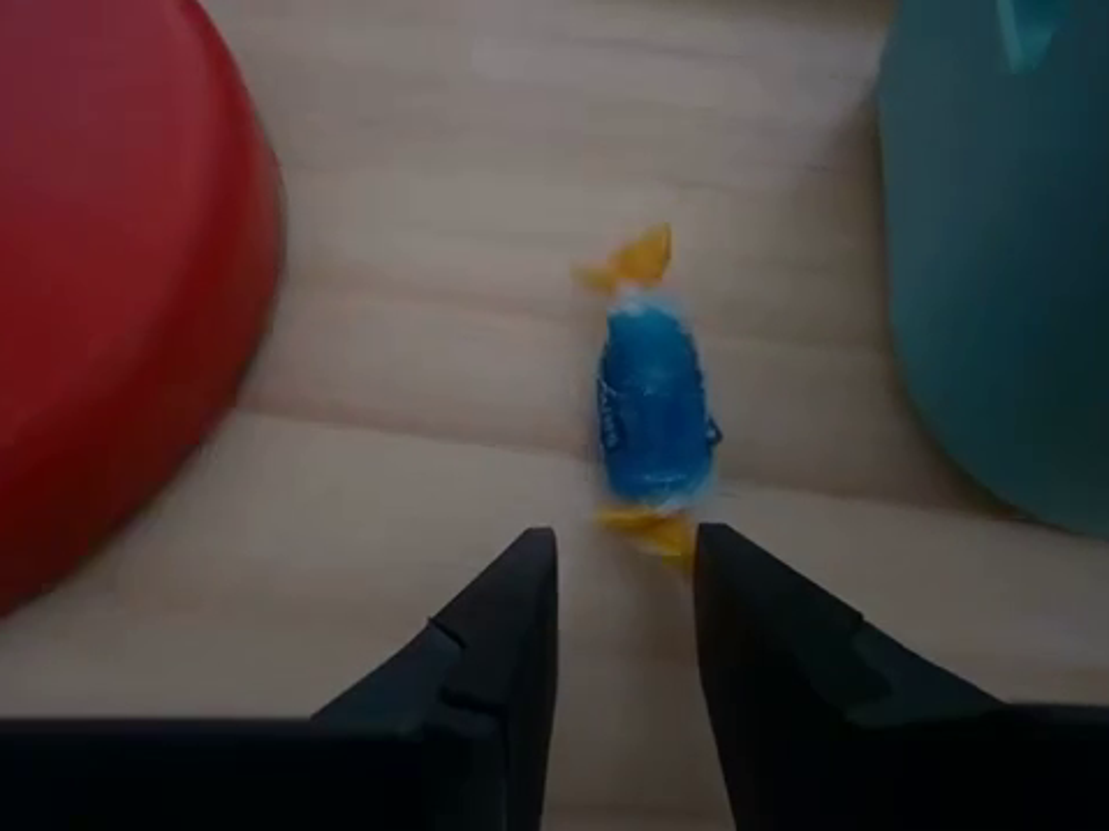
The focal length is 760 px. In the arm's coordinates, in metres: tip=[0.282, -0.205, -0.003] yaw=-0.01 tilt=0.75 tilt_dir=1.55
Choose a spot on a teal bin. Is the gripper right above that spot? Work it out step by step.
Teal bin: pixel (1089, 255)
Where the gripper would land: (603, 565)
Offset right in the picture ≈ 0.053 m
Offset up in the picture ≈ 0.027 m
Picture right, in the arm's axes = (cos(yaw), sin(yaw)) = (cos(-0.01), sin(-0.01)) = (1.000, -0.010)
Picture up, in the arm's axes = (-sin(yaw), cos(yaw)) = (0.010, 1.000)
Move = offset right × picture right + offset up × picture up = 0.053 × (1.000, -0.010) + 0.027 × (0.010, 1.000) = (0.053, 0.026) m
New position = tip + move = (0.282, -0.205) + (0.053, 0.026) = (0.335, -0.179) m
Length of the move = √(0.053² + 0.026²) = 0.059 m
Lined up (within 0.02 m)? 0.059 ≥ 0.02, so no
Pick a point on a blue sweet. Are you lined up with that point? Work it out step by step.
Blue sweet: pixel (656, 422)
Where the gripper would land: (603, 565)
Offset right in the picture ≈ 0.008 m
Offset up in the picture ≈ 0.022 m
Picture right, in the arm's axes = (cos(yaw), sin(yaw)) = (cos(-0.01), sin(-0.01)) = (1.000, -0.010)
Picture up, in the arm's axes = (-sin(yaw), cos(yaw)) = (0.010, 1.000)
Move = offset right × picture right + offset up × picture up = 0.008 × (1.000, -0.010) + 0.022 × (0.010, 1.000) = (0.008, 0.022) m
New position = tip + move = (0.282, -0.205) + (0.008, 0.022) = (0.290, -0.183) m
Length of the move = √(0.008² + 0.022²) = 0.023 m
Lined up (within 0.02 m)? 0.023 ≥ 0.02, so no
